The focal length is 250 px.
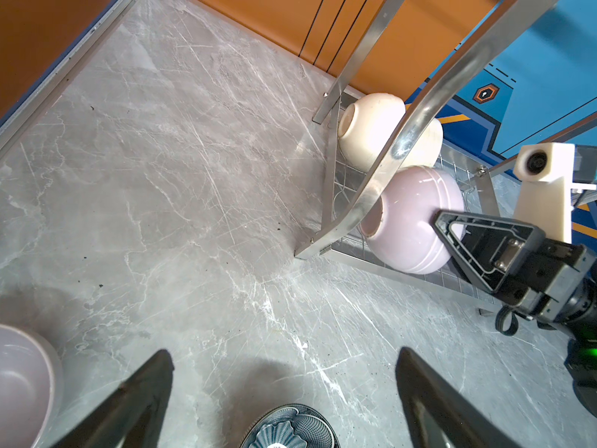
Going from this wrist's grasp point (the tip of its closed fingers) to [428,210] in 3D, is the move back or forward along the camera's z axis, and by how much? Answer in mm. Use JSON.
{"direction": "forward", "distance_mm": 145}

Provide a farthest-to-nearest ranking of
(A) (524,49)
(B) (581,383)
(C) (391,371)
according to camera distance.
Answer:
(A) (524,49) → (C) (391,371) → (B) (581,383)

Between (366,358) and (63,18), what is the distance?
2.057 feet

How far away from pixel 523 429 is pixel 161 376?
1.957ft

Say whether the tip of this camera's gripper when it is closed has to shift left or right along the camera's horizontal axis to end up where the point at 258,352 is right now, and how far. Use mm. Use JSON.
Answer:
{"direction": "left", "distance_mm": 44}

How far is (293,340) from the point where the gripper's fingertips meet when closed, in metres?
0.249

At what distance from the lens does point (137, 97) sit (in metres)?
0.353

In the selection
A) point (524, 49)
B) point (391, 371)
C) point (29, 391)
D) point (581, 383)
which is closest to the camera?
point (29, 391)

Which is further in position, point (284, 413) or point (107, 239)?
point (107, 239)

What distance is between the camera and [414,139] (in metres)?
0.215

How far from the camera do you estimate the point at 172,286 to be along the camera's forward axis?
0.955 feet

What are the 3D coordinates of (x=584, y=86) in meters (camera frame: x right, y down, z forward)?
(0.584, -0.263, 0.538)

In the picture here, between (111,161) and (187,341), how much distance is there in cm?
23.2

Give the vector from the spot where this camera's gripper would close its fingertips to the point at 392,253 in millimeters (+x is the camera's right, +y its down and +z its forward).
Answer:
(102, -20, 171)

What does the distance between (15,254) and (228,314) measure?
0.739 ft

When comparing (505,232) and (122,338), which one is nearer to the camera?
(505,232)

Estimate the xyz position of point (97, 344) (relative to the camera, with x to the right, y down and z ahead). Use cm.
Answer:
(-20.4, 11.4, 24.7)

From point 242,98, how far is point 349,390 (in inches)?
17.77

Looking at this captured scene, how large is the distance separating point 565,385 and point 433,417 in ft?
2.218

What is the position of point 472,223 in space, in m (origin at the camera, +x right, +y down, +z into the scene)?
(0.153, 0.000, 0.229)

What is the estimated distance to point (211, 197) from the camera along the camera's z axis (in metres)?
0.348

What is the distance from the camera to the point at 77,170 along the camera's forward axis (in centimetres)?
29.0

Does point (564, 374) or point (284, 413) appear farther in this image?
point (564, 374)

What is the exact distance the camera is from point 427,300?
0.442 meters

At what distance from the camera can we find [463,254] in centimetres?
23.5

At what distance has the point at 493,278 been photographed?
230 millimetres

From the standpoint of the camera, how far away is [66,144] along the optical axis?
11.61 inches
